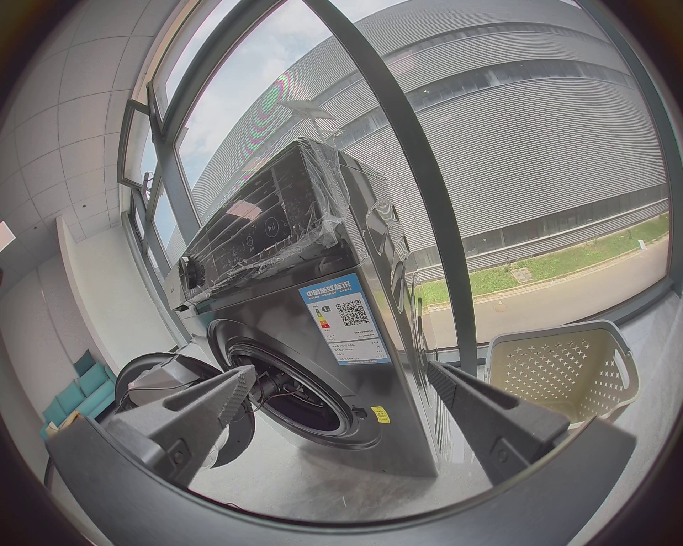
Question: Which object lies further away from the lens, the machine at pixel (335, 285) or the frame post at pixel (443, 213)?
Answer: Farther: the frame post

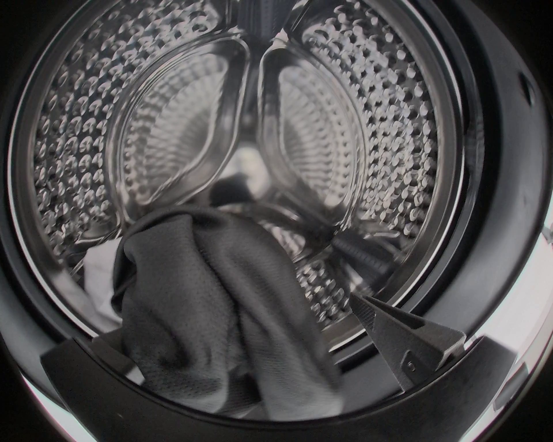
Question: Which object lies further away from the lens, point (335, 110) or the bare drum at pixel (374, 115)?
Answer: Farther: point (335, 110)

